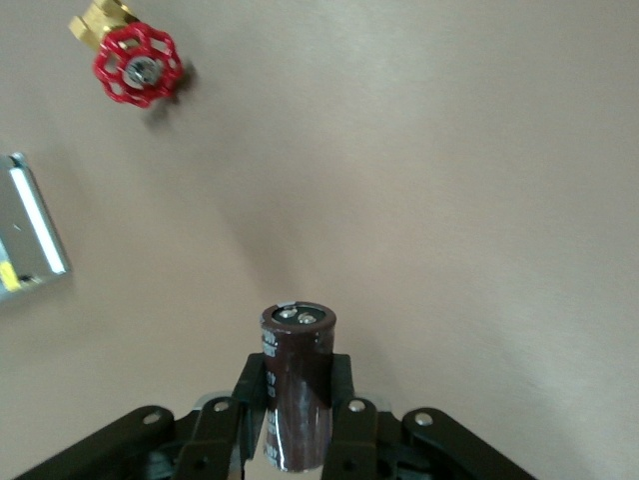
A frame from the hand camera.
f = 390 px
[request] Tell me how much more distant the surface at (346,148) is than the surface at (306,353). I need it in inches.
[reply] approximately 4.0 inches
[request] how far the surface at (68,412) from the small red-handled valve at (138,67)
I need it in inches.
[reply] approximately 11.0 inches
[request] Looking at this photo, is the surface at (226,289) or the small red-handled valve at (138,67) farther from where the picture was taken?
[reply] the surface at (226,289)
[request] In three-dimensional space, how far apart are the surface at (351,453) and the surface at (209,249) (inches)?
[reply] approximately 8.0 inches
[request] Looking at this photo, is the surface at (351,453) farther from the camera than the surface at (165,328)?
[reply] no
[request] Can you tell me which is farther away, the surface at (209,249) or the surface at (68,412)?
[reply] the surface at (68,412)
